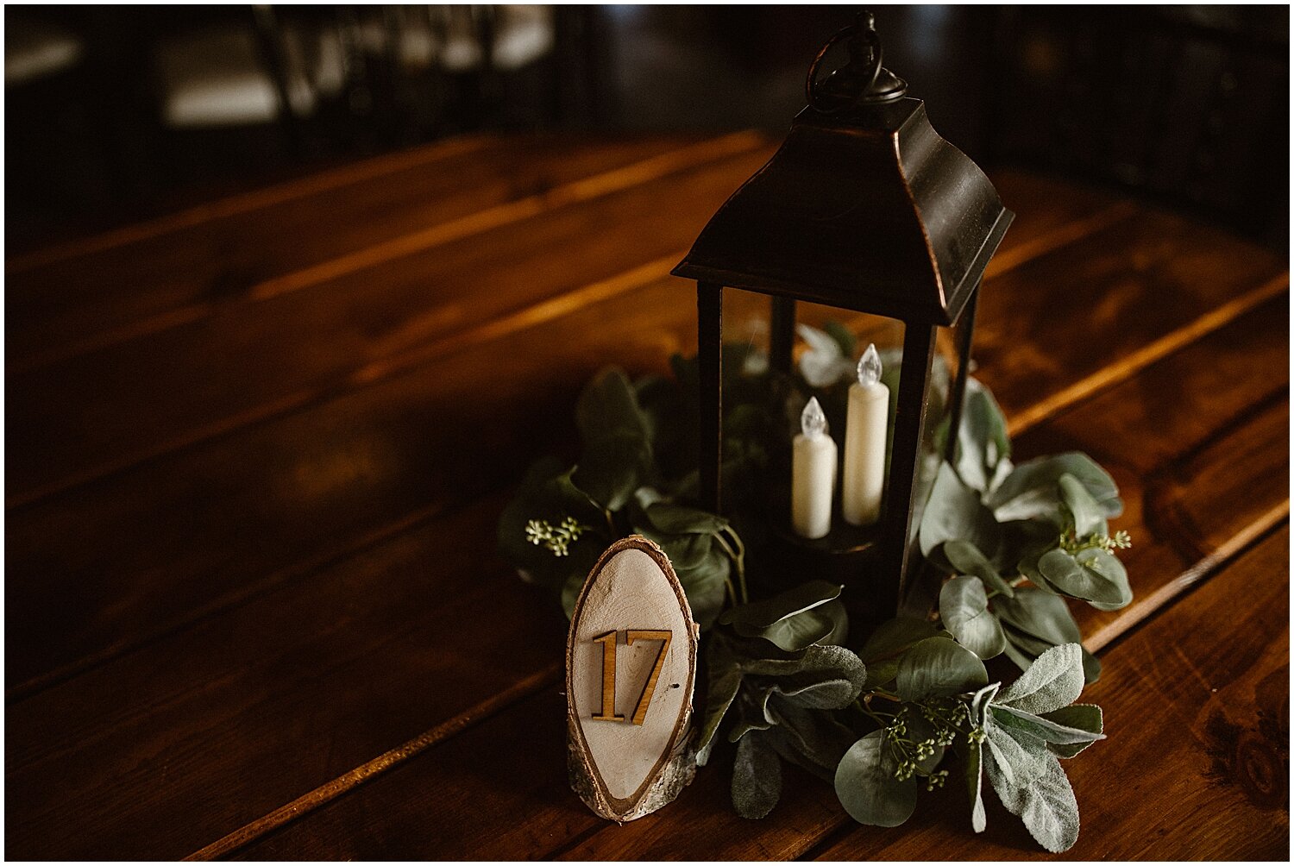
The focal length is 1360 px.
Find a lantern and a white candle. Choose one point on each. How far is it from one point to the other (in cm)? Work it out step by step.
Lantern: at (854, 256), depth ≈ 68.6 cm
White candle: at (866, 443), depth ≈ 79.0 cm
Difference in the image plane ≈ 9.7 cm
Depth difference = 79.0 − 68.6 = 10.4 cm
Straight-line distance = √(difference in the image plane² + depth difference²) = √(9.7² + 10.4²) = 14.2 cm
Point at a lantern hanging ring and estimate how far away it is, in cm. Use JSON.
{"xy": [853, 72], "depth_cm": 69.0}
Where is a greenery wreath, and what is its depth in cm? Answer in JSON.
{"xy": [804, 628], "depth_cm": 77.6}
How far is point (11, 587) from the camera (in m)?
0.95
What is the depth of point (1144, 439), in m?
1.03
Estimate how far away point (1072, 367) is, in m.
1.11
